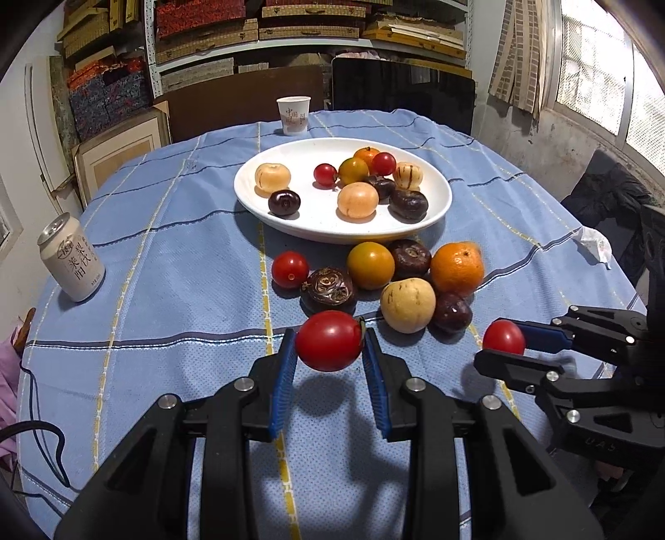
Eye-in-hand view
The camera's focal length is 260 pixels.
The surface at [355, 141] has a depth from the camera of 36.8 centimeters.
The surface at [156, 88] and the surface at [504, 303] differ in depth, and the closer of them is the surface at [504, 303].
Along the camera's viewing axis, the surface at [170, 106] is 90.3 centimeters out.
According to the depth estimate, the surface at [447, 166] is 36.1 centimeters from the camera.
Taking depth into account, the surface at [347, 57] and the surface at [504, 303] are 134.3 centimeters apart.
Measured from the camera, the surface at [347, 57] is 94.2 centimeters away.
